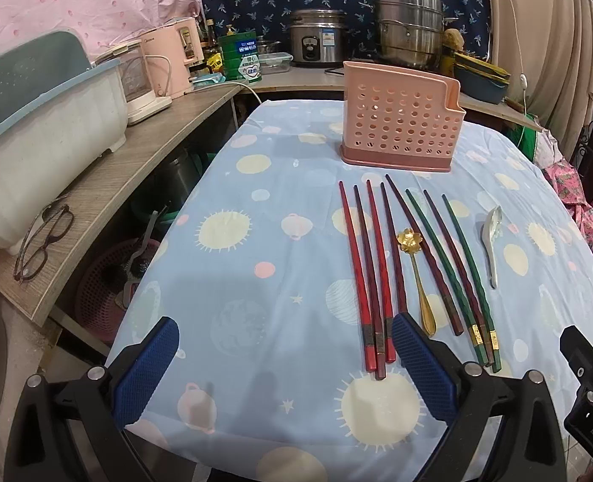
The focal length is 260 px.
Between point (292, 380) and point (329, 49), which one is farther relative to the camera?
point (329, 49)

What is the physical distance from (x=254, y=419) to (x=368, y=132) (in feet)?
1.167

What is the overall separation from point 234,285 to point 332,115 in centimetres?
43.1

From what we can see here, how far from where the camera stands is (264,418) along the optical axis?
0.514 feet

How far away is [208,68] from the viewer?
80.1 cm

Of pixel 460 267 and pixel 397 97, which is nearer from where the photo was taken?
pixel 460 267

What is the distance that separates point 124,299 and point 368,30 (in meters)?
1.444

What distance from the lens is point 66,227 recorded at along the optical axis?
0.244 m

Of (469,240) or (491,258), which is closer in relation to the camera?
(491,258)

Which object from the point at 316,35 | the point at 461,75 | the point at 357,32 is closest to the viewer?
the point at 461,75

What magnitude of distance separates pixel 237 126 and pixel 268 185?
56.1cm

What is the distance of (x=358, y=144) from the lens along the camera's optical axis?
1.148 feet

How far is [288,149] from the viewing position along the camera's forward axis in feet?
1.314

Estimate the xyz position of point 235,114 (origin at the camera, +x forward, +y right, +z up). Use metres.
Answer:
(0.752, -0.193, 0.406)

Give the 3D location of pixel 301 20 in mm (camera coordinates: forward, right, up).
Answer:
(736, 32, 845)

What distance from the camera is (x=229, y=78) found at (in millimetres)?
710

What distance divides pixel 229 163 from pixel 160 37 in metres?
0.526

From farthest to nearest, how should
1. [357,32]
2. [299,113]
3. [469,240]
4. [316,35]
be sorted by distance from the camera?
[357,32], [316,35], [299,113], [469,240]

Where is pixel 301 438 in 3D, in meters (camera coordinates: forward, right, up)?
(0.146, 0.006, -0.139)

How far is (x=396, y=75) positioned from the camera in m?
0.261

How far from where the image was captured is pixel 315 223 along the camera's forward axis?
0.289 m

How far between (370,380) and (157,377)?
0.154 m

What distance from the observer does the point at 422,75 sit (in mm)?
303
